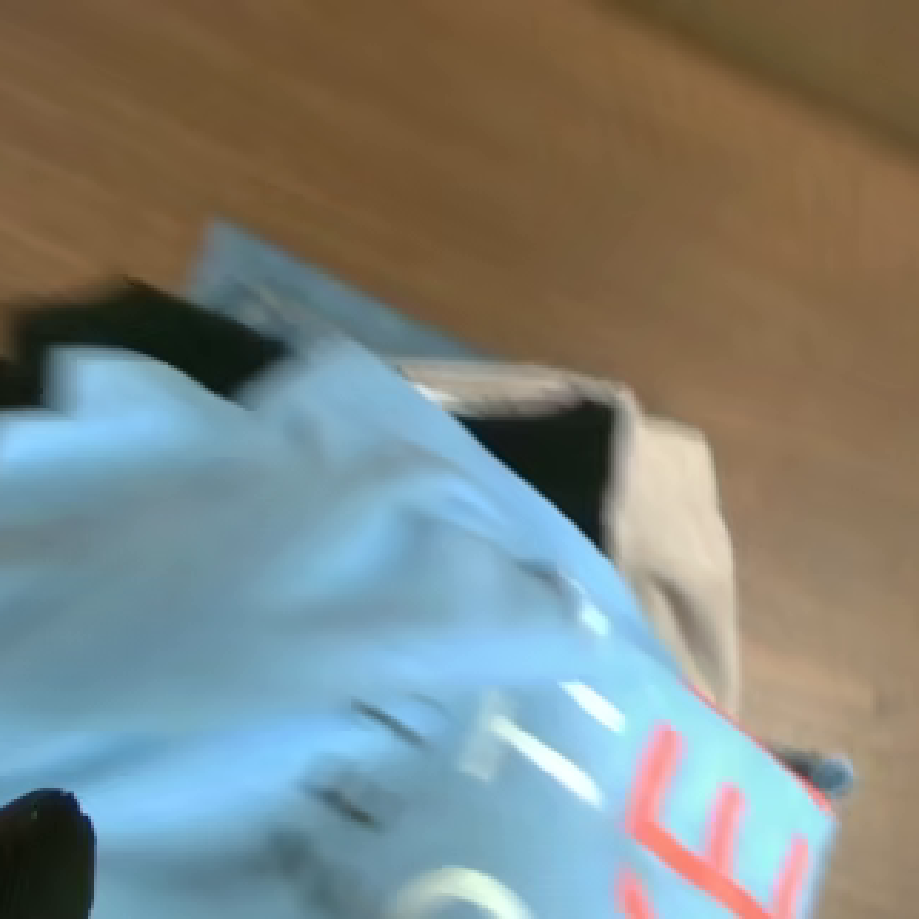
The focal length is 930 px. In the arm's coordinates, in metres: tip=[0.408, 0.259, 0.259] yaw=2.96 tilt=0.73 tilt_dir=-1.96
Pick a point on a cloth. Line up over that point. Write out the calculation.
Cloth: pixel (429, 669)
Going straight down, the gripper lands at: (435, 798)
Offset right in the picture ≈ -0.003 m
Offset up in the picture ≈ 0.027 m
Picture right, in the arm's axes = (cos(yaw), sin(yaw)) = (cos(2.96), sin(2.96)) = (-0.984, 0.181)
Picture up, in the arm's axes = (-sin(yaw), cos(yaw)) = (-0.181, -0.984)
Move = offset right × picture right + offset up × picture up = -0.003 × (-0.984, 0.181) + 0.027 × (-0.181, -0.984) = (-0.002, -0.027) m
Goal = tip + move = (0.408, 0.259) + (-0.002, -0.027) = (0.406, 0.232) m
Distance to move = √((-0.002)² + (-0.027)²) = 0.027 m
Lined up already (within 0.02 m)? 0.027 ≥ 0.02, so no
